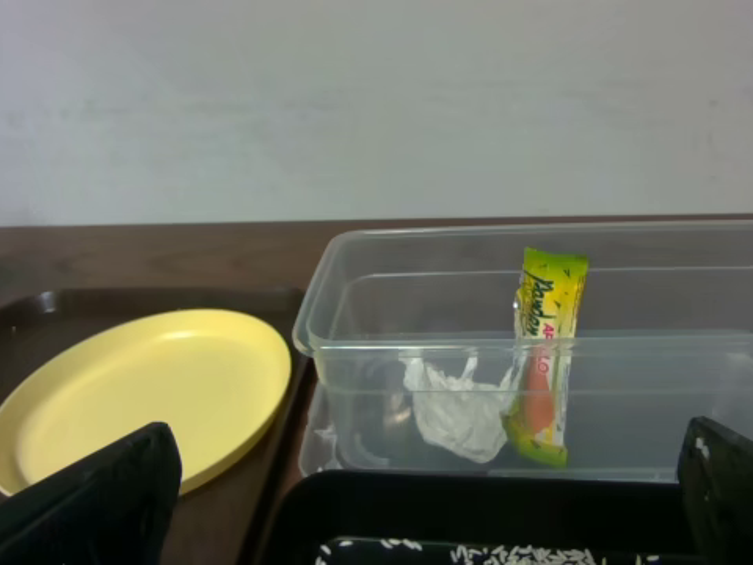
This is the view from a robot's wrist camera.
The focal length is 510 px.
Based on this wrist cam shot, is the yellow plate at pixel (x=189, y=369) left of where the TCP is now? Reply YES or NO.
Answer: YES.
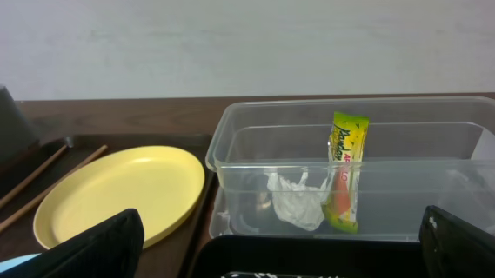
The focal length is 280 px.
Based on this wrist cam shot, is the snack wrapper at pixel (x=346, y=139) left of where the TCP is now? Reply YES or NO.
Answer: NO.
